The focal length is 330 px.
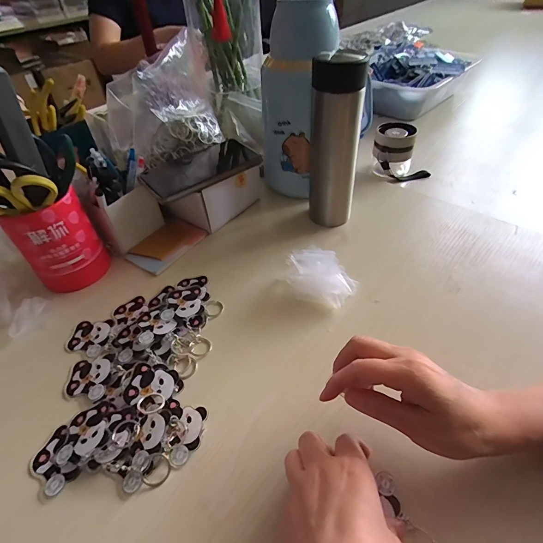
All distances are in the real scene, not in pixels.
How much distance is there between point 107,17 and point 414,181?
1100mm

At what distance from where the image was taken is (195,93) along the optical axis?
53.8 cm

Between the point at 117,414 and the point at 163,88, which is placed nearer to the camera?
the point at 117,414

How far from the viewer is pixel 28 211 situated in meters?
0.365

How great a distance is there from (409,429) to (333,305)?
17.7 centimetres

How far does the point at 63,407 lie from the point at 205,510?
0.580 ft

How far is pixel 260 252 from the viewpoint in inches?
19.14

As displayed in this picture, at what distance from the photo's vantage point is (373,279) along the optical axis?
42.0cm

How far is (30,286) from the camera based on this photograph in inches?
17.52

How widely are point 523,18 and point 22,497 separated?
222.4 cm

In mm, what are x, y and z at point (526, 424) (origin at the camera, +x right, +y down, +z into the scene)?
(177, 106, 232)

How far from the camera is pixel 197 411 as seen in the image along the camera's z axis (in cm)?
31.5

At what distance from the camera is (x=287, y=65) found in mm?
452

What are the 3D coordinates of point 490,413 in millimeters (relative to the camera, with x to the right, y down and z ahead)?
(151, 98, 231)

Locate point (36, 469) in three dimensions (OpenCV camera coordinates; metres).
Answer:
(-0.206, 0.174, 0.294)

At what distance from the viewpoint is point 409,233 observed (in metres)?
0.480

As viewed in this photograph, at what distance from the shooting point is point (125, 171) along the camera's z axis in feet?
1.558

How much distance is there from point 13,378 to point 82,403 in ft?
0.311

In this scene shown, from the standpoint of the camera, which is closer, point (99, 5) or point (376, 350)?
point (376, 350)

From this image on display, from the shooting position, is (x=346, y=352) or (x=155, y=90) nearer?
(x=346, y=352)

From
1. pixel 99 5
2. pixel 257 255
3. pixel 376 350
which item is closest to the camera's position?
pixel 376 350

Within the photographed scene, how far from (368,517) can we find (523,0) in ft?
7.439

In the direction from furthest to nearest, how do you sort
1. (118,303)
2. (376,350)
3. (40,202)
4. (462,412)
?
(118,303) > (40,202) > (376,350) > (462,412)
